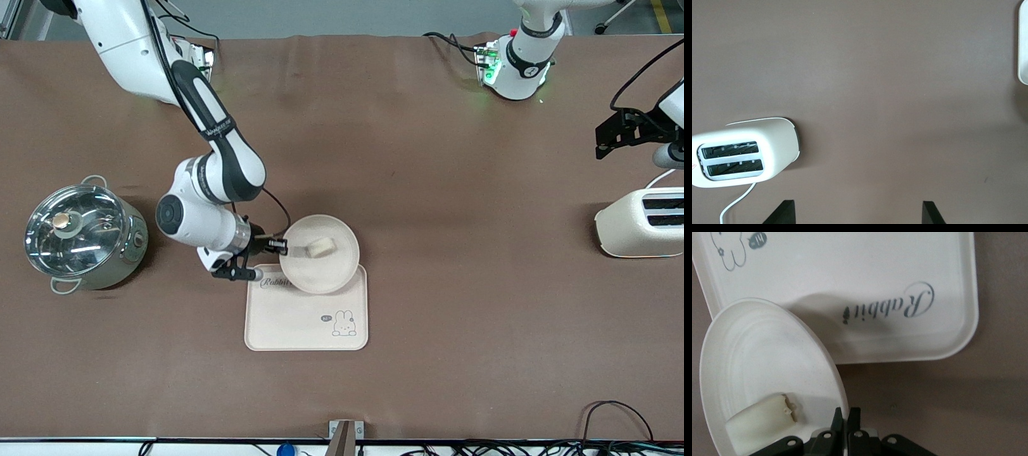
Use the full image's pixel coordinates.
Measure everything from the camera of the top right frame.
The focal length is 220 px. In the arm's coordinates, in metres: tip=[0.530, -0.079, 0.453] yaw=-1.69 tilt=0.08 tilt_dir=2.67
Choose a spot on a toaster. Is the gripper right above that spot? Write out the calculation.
Toaster: at (745, 153)
Where the gripper would land: (873, 128)
Offset right in the image: about -0.290 m
Offset up in the image: about -0.036 m
Image right, in the arm's axes = (cos(yaw), sin(yaw)) = (cos(-1.69), sin(-1.69)) = (-0.119, -0.993)
Image up, in the arm's axes = (-sin(yaw), cos(yaw)) = (0.993, -0.119)
Move = offset right * image right + offset up * image up = -0.290 * (-0.119, -0.993) + (-0.036) * (0.993, -0.119) = (-0.001, 0.292) m
Goal = tip + move = (0.530, -0.079) + (-0.001, 0.292) = (0.529, 0.213) m
Length of the move = sqrt((-0.001)^2 + 0.292^2) = 0.292 m
Lined up (within 0.02 m)? 0.292 >= 0.02, so no
